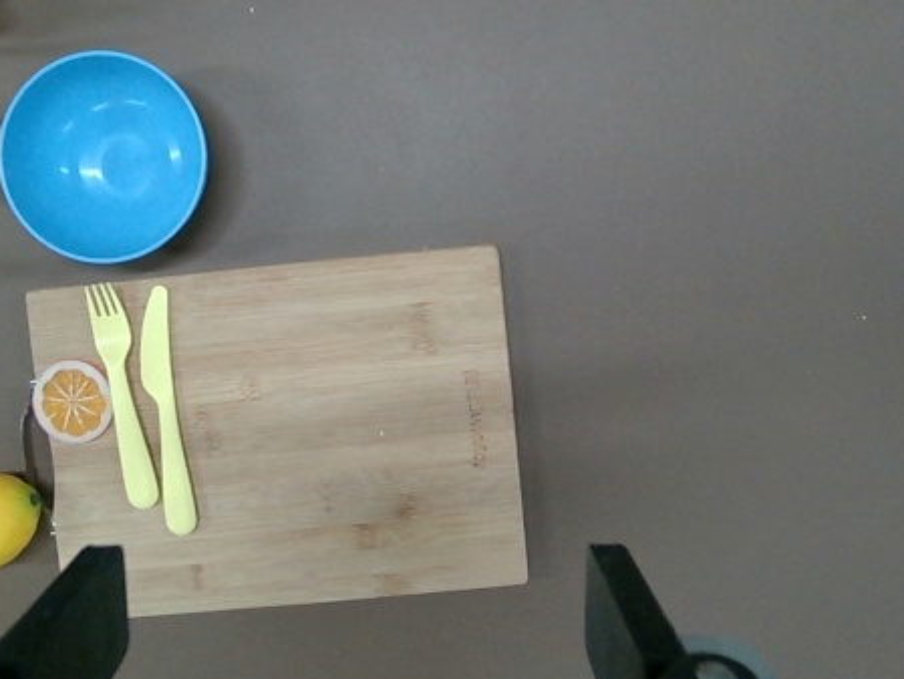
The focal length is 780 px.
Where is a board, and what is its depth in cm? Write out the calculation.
Position in the image: (345, 387)
Edge pixels: (53, 455), (512, 414)
Size in the image = √((512 − 53)² + (455 − 414)²) = 461 px
Actual size ≈ 32.1 cm
Depth = focal length × actual size ÷ size in the image = 780 × 32.1 ÷ 461 = 54.3 cm
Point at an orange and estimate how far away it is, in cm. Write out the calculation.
Position in the image: (71, 389)
Edge pixels: (72, 361), (72, 442)
Size in the image = 442 − 361 = 81 px
Actual size ≈ 5.6 cm
Depth = focal length × actual size ÷ size in the image = 780 × 5.6 ÷ 81 = 53.9 cm
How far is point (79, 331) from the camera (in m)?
0.538
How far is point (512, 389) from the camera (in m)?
0.536
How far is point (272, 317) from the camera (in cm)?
53.5
